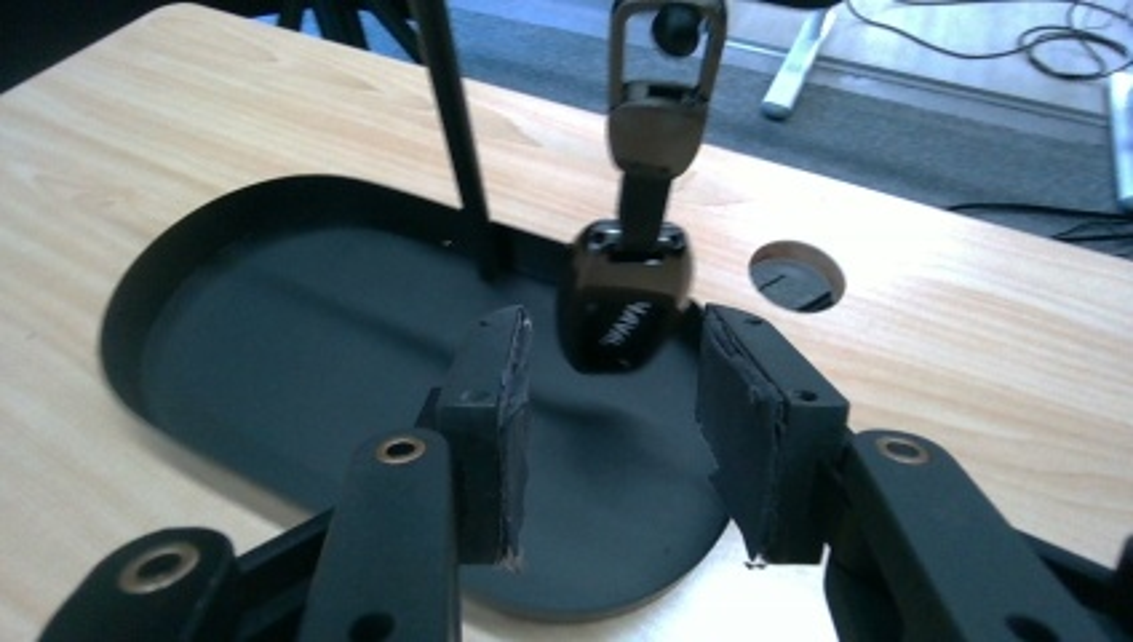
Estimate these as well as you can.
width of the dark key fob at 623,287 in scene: 5 cm
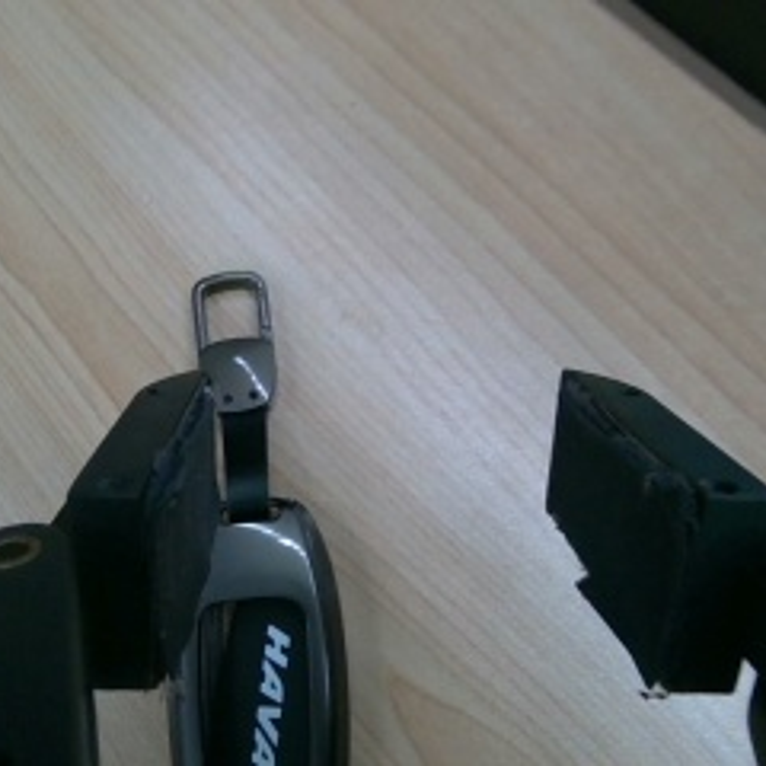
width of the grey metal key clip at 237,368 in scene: 2 cm
